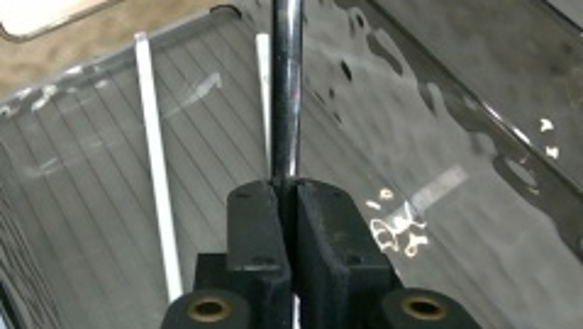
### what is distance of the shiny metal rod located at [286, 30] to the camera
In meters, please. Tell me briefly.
0.091 m from the camera.

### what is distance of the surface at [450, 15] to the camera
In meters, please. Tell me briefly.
0.239 m from the camera.

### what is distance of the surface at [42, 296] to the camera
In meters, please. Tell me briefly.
0.182 m from the camera.

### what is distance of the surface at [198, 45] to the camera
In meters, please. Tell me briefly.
0.276 m from the camera.

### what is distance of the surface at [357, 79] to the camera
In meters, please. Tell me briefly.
0.225 m from the camera.

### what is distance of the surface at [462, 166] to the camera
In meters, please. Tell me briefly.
0.195 m from the camera.

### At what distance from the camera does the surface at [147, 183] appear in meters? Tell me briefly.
Looks like 0.231 m.

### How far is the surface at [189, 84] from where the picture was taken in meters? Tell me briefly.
Estimated at 0.262 m.

